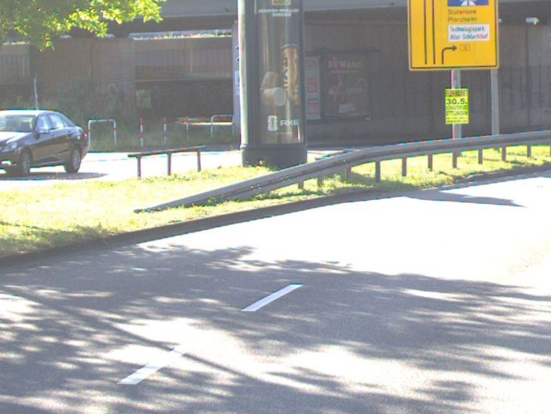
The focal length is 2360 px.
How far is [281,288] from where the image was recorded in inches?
927

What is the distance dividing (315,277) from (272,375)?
9291mm

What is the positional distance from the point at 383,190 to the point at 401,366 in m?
27.7

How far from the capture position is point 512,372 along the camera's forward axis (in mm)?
16408

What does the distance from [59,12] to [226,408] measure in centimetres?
1879

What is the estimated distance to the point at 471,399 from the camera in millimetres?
14717

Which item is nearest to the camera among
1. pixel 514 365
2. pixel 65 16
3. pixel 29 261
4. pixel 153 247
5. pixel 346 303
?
pixel 514 365

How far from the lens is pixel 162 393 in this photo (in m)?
14.7

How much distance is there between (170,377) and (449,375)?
2015 millimetres

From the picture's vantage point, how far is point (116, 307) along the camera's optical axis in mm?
21159

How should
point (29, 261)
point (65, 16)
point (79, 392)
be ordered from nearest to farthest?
point (79, 392) → point (29, 261) → point (65, 16)

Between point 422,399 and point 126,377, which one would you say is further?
point 126,377

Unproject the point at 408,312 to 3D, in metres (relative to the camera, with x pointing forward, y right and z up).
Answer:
(21.28, 1.19, -0.94)

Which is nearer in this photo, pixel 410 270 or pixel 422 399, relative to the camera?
pixel 422 399

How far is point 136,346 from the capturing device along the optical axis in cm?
1803

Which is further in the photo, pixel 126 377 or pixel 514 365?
pixel 514 365

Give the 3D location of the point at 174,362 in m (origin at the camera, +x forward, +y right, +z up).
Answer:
(16.73, -0.71, -1.09)

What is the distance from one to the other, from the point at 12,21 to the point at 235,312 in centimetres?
1271

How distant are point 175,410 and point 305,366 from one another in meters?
2.78

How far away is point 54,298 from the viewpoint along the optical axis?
2189cm

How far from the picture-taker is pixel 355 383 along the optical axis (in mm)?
15629

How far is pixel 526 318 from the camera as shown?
21028 mm

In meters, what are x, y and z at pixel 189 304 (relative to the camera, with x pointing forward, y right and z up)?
(21.47, -0.78, -0.88)
